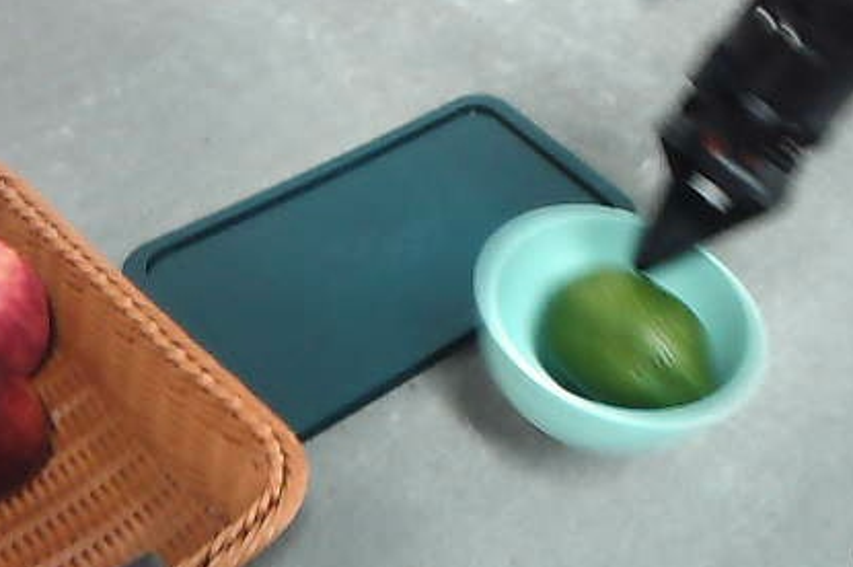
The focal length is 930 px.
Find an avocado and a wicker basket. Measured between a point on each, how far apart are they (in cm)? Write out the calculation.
Avocado: at (621, 342), depth ≈ 42.3 cm
Wicker basket: at (175, 465), depth ≈ 42.9 cm
Difference in the image plane ≈ 21.2 cm
Depth difference = 42.9 - 42.3 = 0.6 cm
Distance = sqrt(difference in the image plane^2 + depth difference^2) = sqrt(21.2^2 + 0.6^2) = 21.2 cm
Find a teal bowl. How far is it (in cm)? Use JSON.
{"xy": [549, 247], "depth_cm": 44.9}
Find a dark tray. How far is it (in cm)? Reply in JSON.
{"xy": [325, 288], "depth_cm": 51.3}
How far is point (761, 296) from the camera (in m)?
0.529
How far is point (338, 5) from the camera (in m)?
0.691
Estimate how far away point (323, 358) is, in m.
0.483
